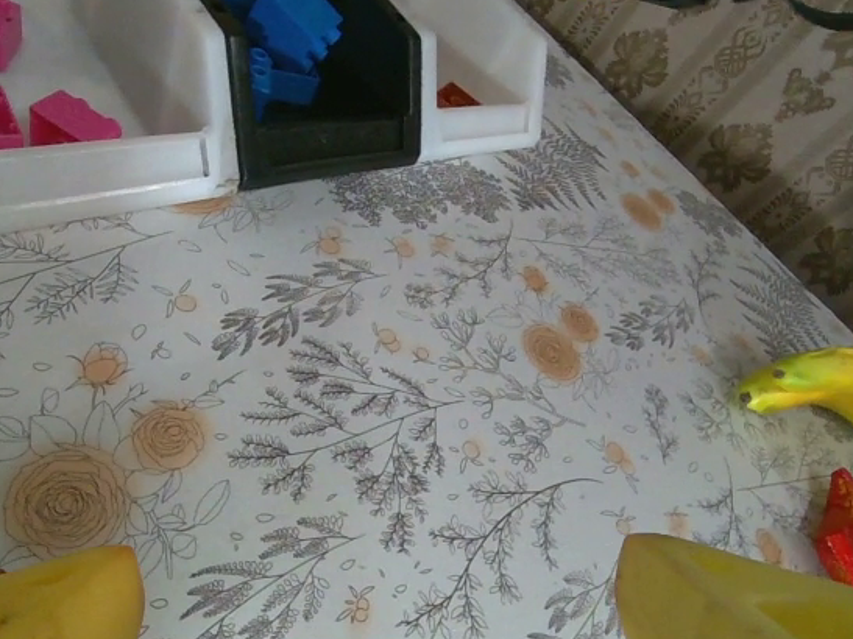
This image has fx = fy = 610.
> Give the horizontal direction the white tray at (128, 42) has to move in to be centred in the image.
Right.
> Is the magenta brick at (61, 117) to the right of the blue lego at (290, 21) or to the left of it, in the image?
Left.
> Does the magenta brick at (61, 117) need to move down or up in the image so that it reaches the blue lego at (290, 21)?
Up.
> In the image, which vertical direction moves the gripper away from the white tray at (128, 42)?
Down.
